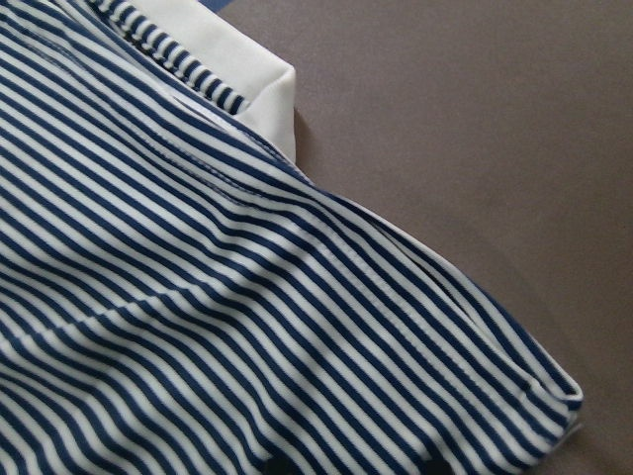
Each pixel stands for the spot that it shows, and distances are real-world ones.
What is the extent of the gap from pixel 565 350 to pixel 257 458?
110 mm

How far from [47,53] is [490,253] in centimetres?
19.6

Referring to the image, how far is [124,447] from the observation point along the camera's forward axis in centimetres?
15.7

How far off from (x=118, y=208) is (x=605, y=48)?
20.0 cm

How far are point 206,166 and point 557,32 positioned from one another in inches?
5.93

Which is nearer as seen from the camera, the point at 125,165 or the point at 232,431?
the point at 232,431

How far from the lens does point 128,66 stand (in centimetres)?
18.4

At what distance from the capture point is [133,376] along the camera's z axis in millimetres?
163

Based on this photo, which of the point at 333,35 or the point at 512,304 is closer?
the point at 512,304

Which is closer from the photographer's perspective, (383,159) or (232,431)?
(232,431)

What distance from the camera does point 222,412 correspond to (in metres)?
0.157

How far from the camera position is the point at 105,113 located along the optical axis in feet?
0.600

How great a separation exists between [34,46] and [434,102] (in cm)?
17.0

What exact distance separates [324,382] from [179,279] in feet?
0.212

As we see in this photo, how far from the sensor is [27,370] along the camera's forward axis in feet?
0.533

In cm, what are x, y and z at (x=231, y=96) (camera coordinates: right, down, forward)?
(-3.4, -5.6, 18.2)

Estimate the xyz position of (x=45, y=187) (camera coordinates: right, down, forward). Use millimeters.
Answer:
(-106, -19, 177)

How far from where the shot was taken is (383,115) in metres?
0.182

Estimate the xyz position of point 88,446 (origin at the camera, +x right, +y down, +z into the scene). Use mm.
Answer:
(-79, 73, 157)

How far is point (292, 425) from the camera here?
0.153 meters

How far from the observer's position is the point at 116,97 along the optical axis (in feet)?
0.593
